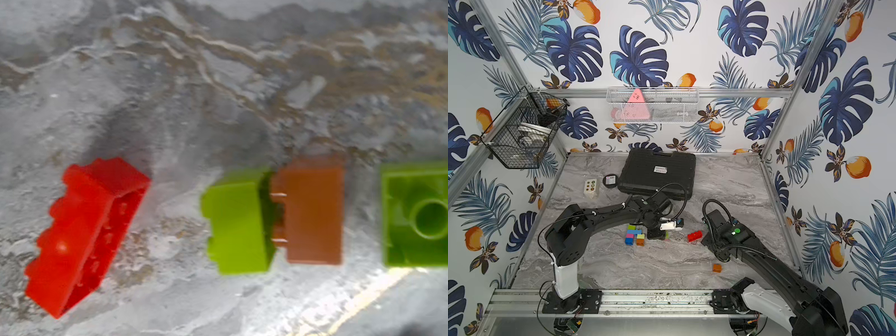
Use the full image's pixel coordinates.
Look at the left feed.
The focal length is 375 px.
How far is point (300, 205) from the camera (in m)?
0.128
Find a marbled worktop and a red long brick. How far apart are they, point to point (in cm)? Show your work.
Marbled worktop: at (307, 23), depth ≈ 14.4 cm
Red long brick: at (86, 233), depth ≈ 14.5 cm
Offset across the image ≈ 11.3 cm
Depth offset = 14.5 - 14.4 = 0.1 cm
Straight-line distance = √(offset across the image² + depth offset²) = √(11.3² + 0.1²) = 11.3 cm
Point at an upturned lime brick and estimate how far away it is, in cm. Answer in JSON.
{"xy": [433, 213], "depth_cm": 12.9}
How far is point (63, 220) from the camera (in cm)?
14.7
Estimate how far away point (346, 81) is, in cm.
14.5
